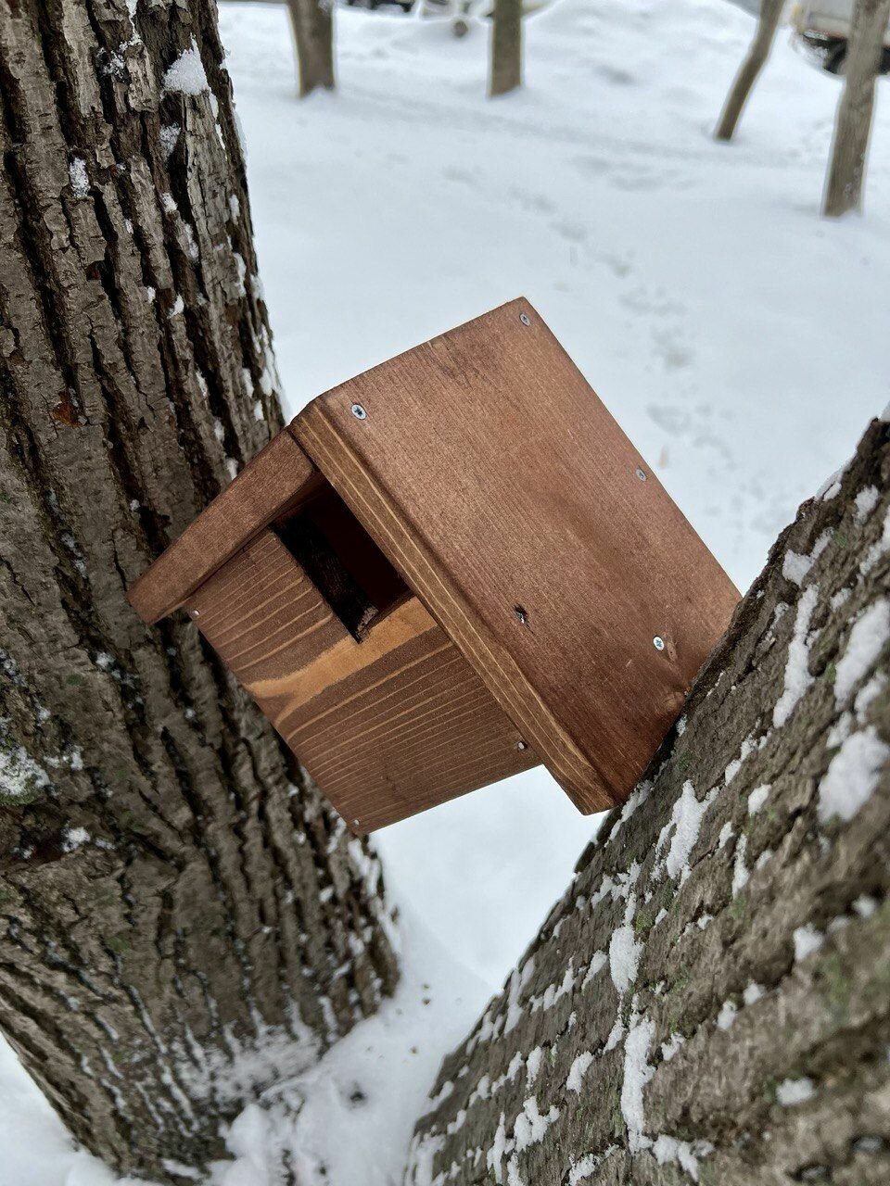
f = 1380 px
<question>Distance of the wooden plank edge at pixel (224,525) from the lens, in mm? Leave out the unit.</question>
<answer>608</answer>
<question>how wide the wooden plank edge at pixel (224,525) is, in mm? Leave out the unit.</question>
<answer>23</answer>
